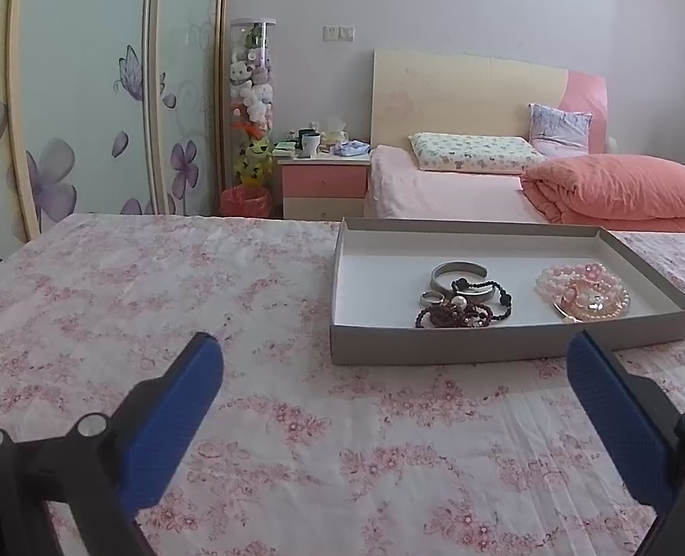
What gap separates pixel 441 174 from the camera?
1.823 metres

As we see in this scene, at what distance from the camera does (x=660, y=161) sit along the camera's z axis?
1235mm

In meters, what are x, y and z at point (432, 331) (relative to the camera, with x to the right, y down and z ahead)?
(0.060, 0.036, 0.276)

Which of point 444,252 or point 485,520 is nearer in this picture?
point 485,520

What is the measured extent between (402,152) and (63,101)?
1659 millimetres

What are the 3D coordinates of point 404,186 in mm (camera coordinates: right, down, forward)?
(250, -375, 1670)

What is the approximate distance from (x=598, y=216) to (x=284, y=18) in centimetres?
188.7

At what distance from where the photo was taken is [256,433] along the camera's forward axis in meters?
0.239

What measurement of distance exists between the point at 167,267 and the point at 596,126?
8.414ft

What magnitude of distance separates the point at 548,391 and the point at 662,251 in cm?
37.3

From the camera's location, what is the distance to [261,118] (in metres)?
2.061

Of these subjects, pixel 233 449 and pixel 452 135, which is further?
pixel 452 135

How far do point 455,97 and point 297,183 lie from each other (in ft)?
3.249

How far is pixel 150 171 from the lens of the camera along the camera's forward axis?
4.909 ft

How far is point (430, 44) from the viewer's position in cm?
202.0

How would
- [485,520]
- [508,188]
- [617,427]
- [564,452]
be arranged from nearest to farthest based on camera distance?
[617,427] → [485,520] → [564,452] → [508,188]

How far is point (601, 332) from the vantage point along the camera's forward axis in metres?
0.277

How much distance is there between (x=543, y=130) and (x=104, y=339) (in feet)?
7.662

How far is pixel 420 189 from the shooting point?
1634 millimetres

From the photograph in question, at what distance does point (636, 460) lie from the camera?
0.064m

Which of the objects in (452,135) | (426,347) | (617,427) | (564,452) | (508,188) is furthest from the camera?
(452,135)

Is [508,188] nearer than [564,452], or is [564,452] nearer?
[564,452]

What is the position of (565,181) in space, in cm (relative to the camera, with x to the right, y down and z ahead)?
(74.6, -31.2, 123.5)
